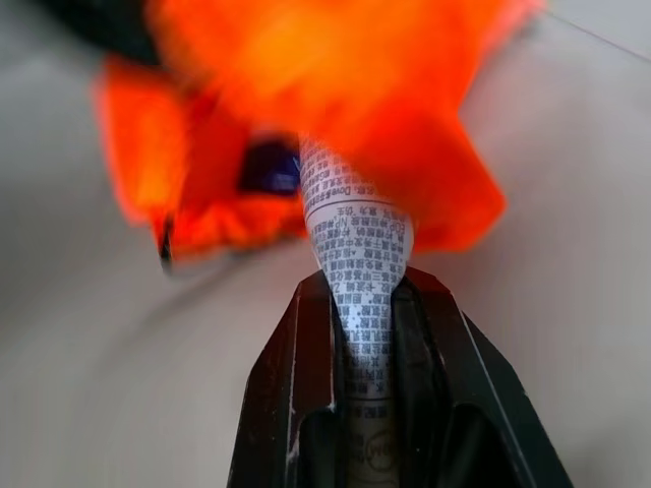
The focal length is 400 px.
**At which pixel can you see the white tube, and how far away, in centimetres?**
column 357, row 233, 7 cm

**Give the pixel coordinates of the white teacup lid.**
This photo doesn't show any white teacup lid.

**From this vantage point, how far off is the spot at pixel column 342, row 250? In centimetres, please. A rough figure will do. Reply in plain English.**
7 cm from the camera.

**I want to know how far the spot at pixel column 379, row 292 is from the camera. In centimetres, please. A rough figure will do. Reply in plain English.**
The spot at pixel column 379, row 292 sits about 7 cm away.

